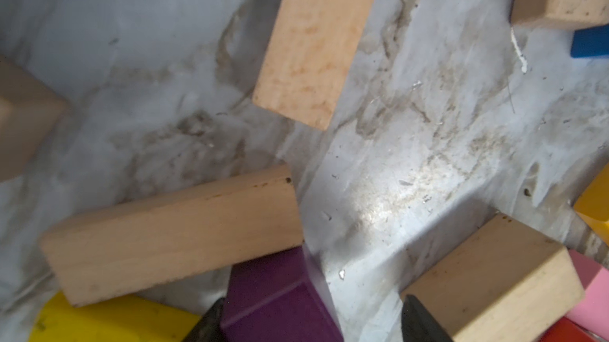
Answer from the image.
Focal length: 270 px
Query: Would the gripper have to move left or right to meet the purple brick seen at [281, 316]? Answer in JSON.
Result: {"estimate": "left"}
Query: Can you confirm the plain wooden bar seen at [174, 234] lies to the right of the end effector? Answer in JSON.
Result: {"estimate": false}
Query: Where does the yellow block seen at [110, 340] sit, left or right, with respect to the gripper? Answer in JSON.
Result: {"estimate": "left"}
